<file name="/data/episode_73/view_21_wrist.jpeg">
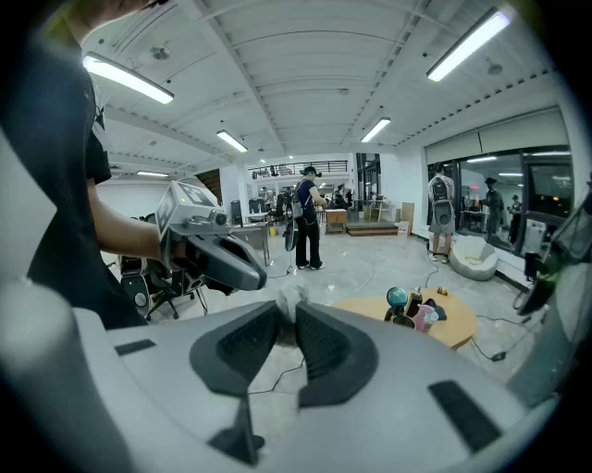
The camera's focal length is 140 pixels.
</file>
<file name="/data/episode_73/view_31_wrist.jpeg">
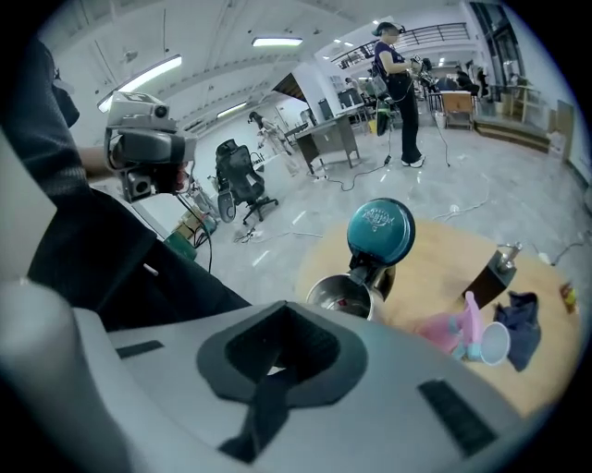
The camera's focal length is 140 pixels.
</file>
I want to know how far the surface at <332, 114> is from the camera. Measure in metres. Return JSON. {"estimate_m": 3.36}
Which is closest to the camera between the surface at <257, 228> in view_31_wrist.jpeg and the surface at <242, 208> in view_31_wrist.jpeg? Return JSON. {"estimate": "surface at <257, 228> in view_31_wrist.jpeg"}
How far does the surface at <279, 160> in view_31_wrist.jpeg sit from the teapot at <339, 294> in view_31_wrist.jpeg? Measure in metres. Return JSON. {"estimate_m": 2.83}
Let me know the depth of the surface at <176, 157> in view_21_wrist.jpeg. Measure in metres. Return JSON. {"estimate_m": 3.10}
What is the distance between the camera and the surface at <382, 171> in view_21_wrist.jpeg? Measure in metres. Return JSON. {"estimate_m": 4.44}
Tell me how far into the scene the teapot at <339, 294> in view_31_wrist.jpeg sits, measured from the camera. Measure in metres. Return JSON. {"estimate_m": 0.20}
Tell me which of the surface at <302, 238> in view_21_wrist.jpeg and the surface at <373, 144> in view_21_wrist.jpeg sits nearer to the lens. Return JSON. {"estimate": "surface at <302, 238> in view_21_wrist.jpeg"}
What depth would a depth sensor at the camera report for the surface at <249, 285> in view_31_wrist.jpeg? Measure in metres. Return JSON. {"estimate_m": 1.29}
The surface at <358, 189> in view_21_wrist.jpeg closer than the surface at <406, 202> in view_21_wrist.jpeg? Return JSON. {"estimate": false}
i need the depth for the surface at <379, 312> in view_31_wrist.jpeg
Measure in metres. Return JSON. {"estimate_m": 0.15}
